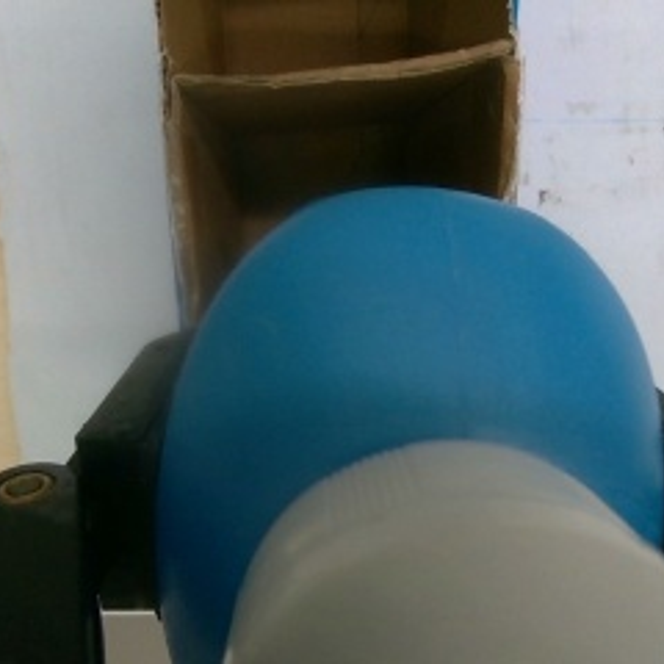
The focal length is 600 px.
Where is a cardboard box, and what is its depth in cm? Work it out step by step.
Location: (341, 89)
Edges: (170, 160), (513, 160)
Apparent size = 513 - 170 = 343 px
True size ≈ 9.9 cm
Distance from the camera = focal length · true size / apparent size = 600 · 9.9 / 343 = 17.3 cm
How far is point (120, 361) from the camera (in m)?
0.359
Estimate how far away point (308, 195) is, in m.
0.332
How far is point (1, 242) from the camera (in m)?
0.351
